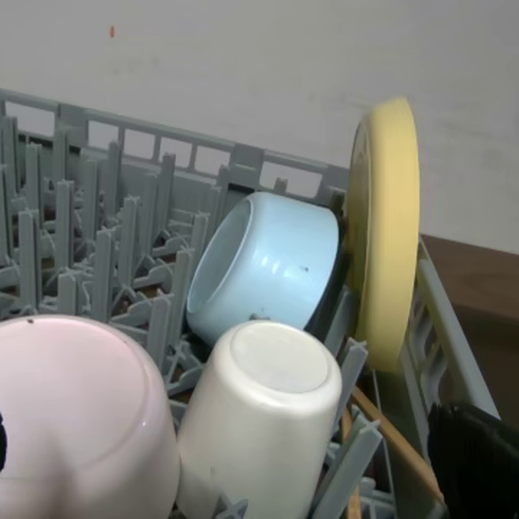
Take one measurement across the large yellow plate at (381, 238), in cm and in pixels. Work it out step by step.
Real span ≈ 15.7 cm
Edge pixels: (377, 368), (386, 103)
Span in the image = sqrt((386 - 377)^2 + (368 - 103)^2) = 265 px
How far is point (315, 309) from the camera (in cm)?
25.2
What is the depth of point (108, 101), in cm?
58.5
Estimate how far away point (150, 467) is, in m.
0.18
